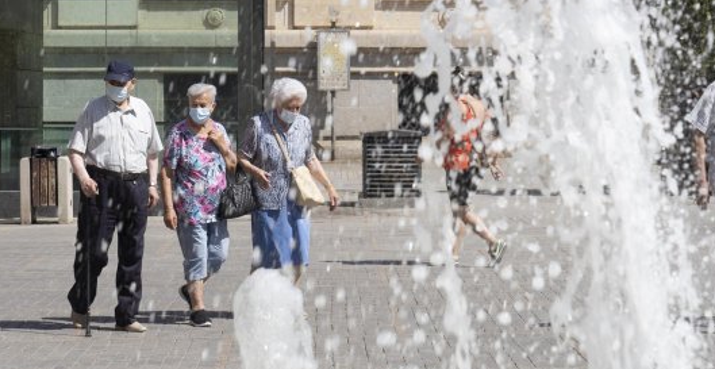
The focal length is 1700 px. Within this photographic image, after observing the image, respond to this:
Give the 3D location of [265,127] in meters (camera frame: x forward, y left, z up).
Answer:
(11.07, 0.60, 0.37)

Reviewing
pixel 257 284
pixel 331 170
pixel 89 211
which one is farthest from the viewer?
pixel 331 170

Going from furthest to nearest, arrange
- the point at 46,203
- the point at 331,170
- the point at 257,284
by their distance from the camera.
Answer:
the point at 331,170, the point at 46,203, the point at 257,284

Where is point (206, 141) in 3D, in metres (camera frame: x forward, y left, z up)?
(11.18, 1.00, 0.28)

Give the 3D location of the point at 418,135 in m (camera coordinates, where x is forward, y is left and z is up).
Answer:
(24.52, -0.88, 0.70)

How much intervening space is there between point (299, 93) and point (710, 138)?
260 centimetres

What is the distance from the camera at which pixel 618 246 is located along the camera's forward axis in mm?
8739

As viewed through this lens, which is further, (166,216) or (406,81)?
(406,81)

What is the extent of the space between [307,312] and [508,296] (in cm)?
168

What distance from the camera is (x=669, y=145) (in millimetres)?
29211

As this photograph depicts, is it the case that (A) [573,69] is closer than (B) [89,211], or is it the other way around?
(A) [573,69]

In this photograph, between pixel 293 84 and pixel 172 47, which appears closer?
pixel 293 84

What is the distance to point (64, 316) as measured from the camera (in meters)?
11.3

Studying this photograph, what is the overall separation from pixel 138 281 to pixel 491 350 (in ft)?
8.56

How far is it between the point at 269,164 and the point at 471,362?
2.62m

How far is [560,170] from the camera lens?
27.4 ft

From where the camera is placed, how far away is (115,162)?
10762 mm

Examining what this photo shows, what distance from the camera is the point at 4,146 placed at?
21.7m

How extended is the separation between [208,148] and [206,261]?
75cm

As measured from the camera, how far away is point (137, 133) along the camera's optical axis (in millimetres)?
10872

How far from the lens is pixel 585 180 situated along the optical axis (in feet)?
27.3

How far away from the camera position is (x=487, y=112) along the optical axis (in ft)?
47.9

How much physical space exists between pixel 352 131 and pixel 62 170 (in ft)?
50.6
